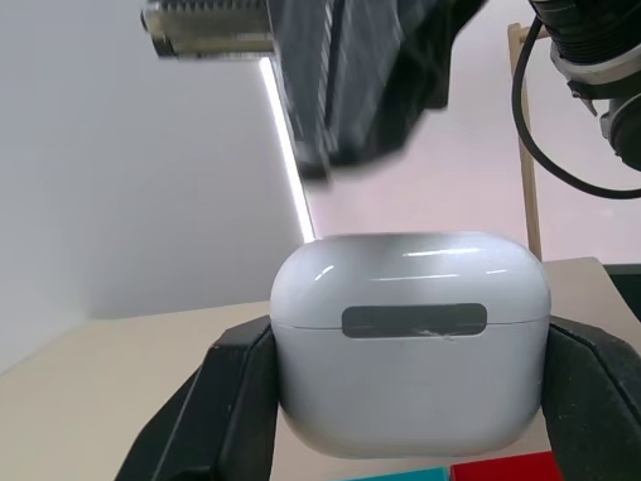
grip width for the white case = 5 centimetres
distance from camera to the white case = 9 centimetres
